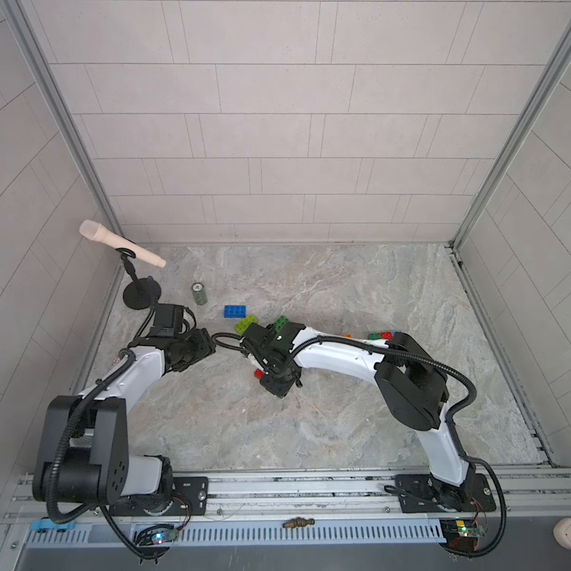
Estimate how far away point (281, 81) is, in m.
0.838
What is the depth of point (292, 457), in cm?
79.1
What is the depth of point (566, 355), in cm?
79.0
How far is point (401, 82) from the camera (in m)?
0.844
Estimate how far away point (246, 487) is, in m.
0.755
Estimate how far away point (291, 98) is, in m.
0.879
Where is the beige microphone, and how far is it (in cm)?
(91, 228), 84.4 cm
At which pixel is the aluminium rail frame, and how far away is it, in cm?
(343, 508), 72.8 cm
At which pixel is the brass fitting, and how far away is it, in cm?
(300, 522), 69.7 cm
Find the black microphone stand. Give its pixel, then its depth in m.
(142, 294), 1.059 m
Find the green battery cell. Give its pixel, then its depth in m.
(198, 290), 1.012 m
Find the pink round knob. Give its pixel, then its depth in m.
(570, 533), 0.674 m
